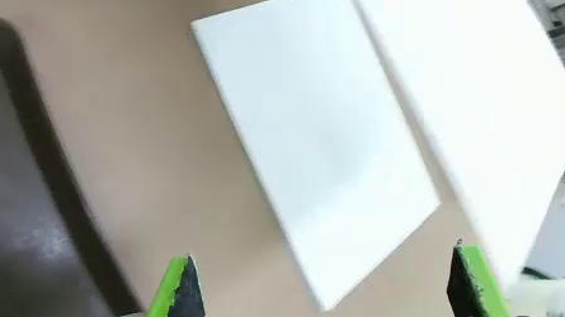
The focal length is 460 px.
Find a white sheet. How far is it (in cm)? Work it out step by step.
Location: (311, 107)
Edge pixels: (266, 2), (380, 261)
Span in pixels = √((380 - 266)² + (261 - 2)²) = 283 px
Physical span ≈ 29.9 cm
Distance = focal length · physical span / span in pixels = 460 · 29.9 / 283 = 48.6 cm
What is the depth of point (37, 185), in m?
0.281
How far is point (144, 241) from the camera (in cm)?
32.6
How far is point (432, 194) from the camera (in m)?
0.561
